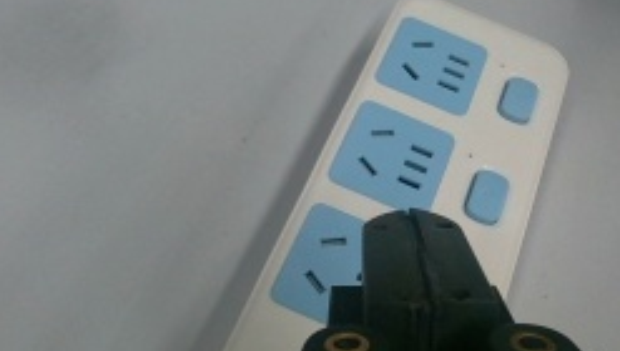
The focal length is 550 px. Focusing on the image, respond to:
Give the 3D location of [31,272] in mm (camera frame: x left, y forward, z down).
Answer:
(93, 188, 33)

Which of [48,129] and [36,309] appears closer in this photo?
[36,309]

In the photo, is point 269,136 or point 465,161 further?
point 269,136

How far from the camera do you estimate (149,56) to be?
22.9 centimetres

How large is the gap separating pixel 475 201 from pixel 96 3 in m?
0.18

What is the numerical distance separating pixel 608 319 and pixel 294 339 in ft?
0.39

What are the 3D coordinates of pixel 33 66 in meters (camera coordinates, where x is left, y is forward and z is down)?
(0.106, 0.225, -0.042)

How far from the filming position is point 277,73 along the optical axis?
0.749 feet

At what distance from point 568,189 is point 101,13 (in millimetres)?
203

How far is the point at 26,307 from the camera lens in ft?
0.60

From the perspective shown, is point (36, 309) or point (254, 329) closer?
point (254, 329)

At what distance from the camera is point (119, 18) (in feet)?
0.78

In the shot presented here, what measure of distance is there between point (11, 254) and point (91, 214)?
2.8 cm

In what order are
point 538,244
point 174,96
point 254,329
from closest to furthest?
point 254,329 < point 538,244 < point 174,96

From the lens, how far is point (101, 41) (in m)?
0.23

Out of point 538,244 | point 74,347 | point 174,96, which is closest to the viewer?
point 74,347

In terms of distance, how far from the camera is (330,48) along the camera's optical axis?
235 mm

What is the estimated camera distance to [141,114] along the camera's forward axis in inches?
8.55

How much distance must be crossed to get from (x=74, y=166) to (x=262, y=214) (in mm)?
70

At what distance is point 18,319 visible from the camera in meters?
0.18

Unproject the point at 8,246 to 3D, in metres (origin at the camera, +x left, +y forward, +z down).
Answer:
(0.101, 0.191, 0.025)

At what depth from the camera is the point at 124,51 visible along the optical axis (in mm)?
230

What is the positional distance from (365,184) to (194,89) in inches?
3.46
